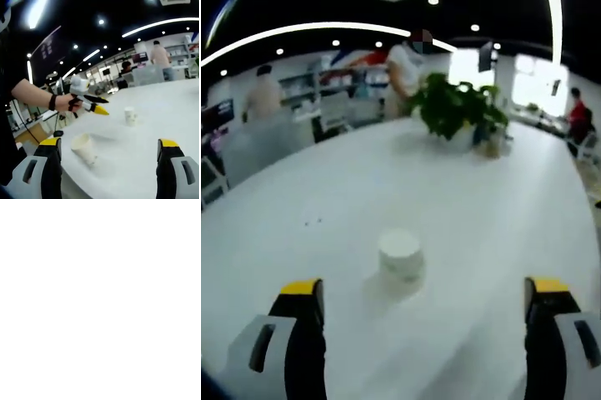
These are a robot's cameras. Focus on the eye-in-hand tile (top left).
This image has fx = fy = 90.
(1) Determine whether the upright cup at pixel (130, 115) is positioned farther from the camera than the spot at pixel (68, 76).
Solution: no
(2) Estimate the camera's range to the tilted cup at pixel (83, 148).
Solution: around 0.21 m
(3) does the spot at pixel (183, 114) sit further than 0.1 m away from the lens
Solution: yes
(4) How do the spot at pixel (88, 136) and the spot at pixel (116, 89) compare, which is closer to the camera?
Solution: the spot at pixel (88, 136)
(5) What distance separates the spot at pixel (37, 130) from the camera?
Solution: around 1.52 m
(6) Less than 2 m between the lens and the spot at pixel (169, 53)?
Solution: no
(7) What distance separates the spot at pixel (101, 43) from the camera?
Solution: around 3.80 m
